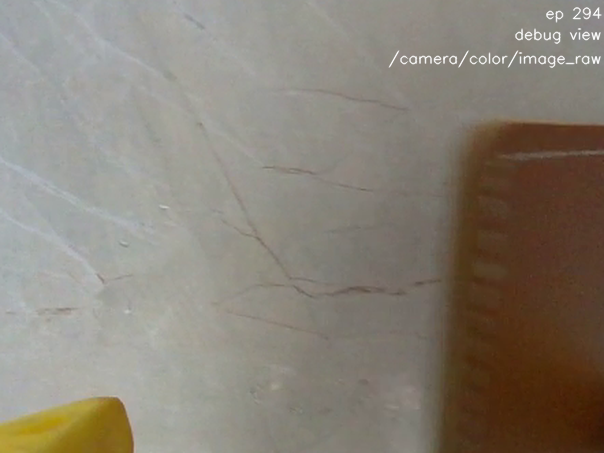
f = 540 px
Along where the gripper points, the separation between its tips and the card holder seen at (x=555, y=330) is 1.3 cm.
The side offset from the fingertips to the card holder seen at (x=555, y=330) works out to 3.4 cm right.
